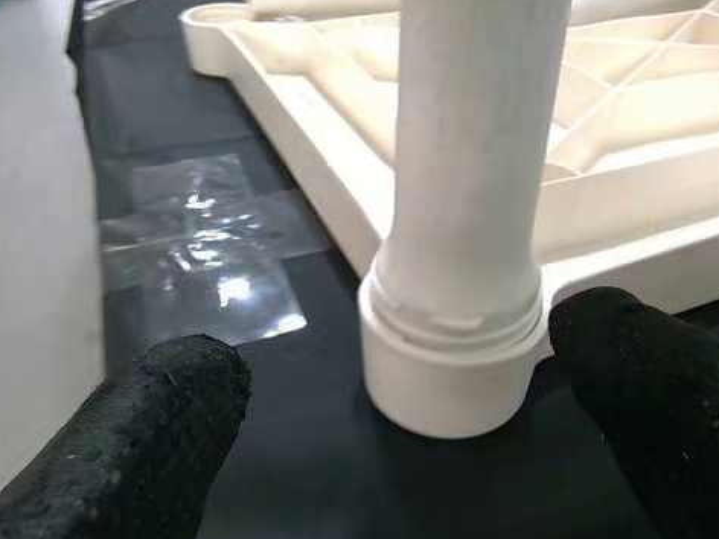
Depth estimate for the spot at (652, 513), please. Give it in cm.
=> 7.6
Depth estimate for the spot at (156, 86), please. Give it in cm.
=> 39.7
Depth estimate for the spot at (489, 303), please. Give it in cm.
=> 14.9
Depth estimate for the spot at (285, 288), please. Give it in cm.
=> 23.1
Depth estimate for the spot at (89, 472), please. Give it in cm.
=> 6.2
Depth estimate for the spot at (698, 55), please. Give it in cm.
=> 33.6
